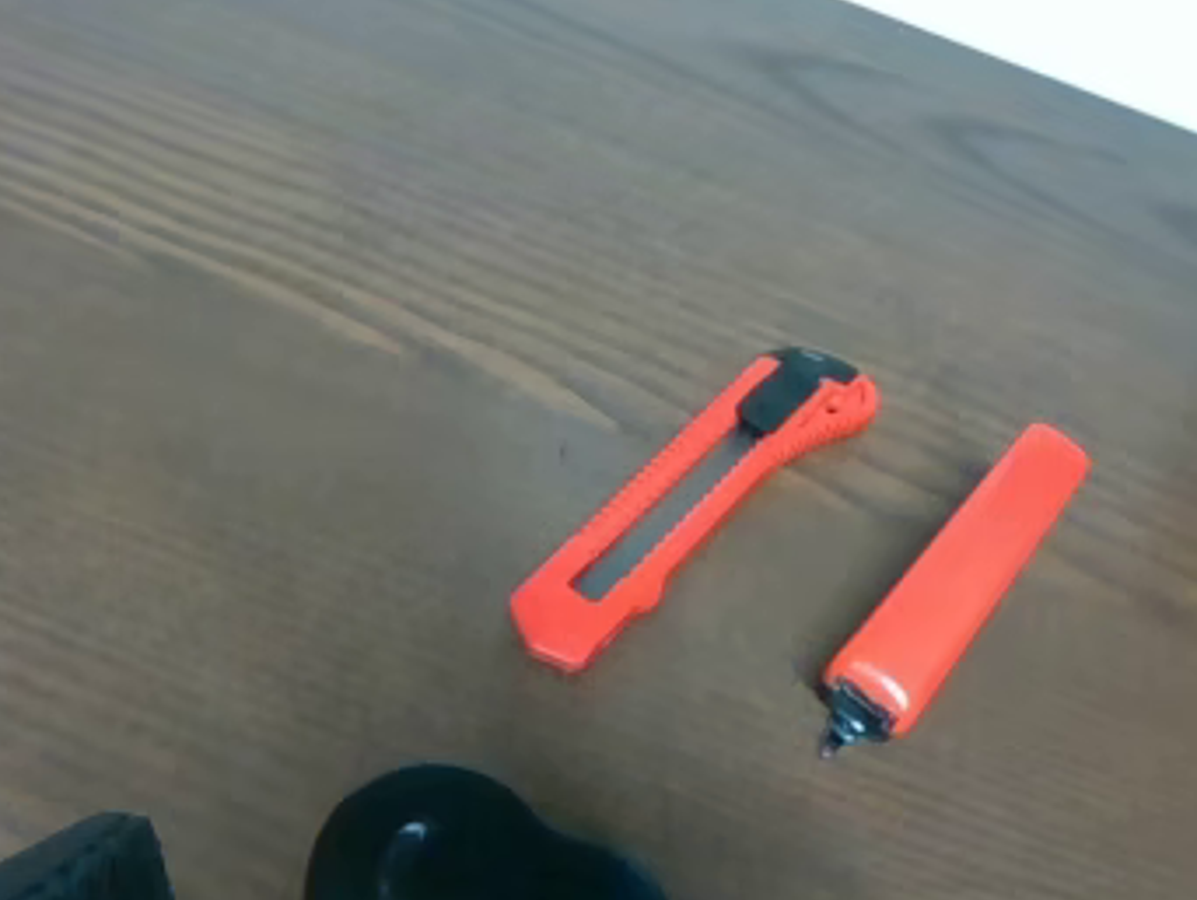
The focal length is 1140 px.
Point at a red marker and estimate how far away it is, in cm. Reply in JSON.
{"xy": [894, 667], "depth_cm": 25.3}
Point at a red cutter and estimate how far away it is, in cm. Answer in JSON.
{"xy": [799, 404], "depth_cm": 32.5}
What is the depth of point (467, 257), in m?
0.35
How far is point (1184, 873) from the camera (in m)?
0.27
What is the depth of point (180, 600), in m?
0.25
